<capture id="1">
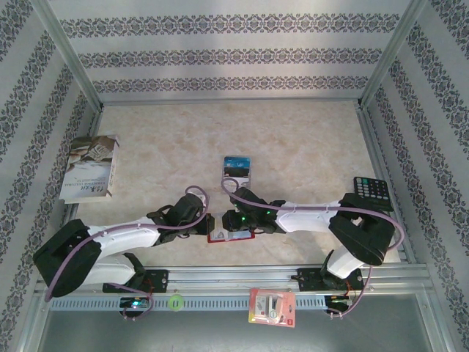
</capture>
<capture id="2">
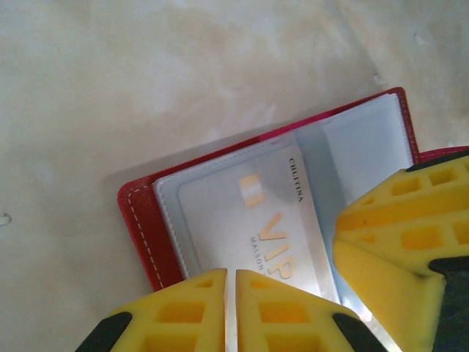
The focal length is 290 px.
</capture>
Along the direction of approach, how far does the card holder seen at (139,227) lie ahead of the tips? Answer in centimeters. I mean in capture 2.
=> 0.8
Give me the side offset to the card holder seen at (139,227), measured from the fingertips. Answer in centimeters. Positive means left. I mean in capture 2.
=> 3.0
